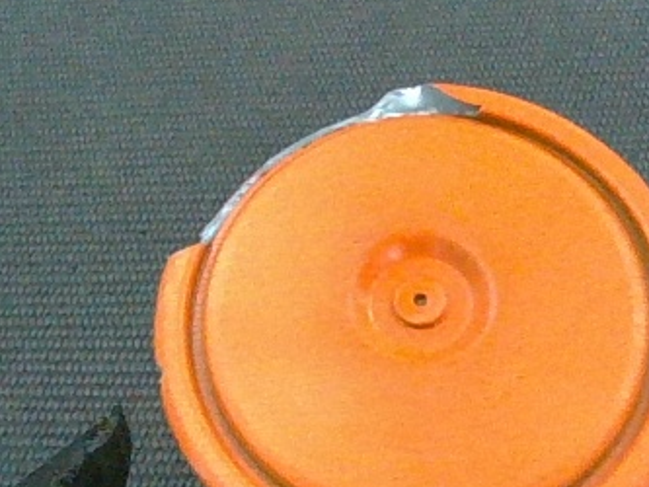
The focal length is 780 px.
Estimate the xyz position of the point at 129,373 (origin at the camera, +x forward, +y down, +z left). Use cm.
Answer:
(14.6, 2.4, 3.6)

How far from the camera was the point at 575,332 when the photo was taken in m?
0.067

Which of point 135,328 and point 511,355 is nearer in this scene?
point 511,355

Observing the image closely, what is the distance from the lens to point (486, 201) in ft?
0.237

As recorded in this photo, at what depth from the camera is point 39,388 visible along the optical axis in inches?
5.79

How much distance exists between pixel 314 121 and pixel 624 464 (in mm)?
120

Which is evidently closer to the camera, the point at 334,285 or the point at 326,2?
the point at 334,285

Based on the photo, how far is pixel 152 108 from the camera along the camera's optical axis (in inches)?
7.04

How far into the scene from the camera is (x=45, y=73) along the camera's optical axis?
0.188m

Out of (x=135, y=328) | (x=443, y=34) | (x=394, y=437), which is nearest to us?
(x=394, y=437)

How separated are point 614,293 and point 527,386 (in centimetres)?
1.2

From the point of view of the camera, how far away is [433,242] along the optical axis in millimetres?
71

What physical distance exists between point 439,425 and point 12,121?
5.84 inches

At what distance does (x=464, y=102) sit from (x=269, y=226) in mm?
23

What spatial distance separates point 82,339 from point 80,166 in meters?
0.042

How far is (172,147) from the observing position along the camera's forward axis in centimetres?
17.3

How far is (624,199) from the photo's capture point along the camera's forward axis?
0.071 m

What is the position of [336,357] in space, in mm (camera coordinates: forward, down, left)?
(68, 10, -1)

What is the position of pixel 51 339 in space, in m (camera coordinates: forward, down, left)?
(0.152, 0.019, 0.052)

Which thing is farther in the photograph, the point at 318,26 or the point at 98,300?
the point at 318,26

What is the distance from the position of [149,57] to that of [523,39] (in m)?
0.087

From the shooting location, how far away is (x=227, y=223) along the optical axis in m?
0.075

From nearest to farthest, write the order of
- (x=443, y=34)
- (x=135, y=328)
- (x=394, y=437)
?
1. (x=394, y=437)
2. (x=135, y=328)
3. (x=443, y=34)
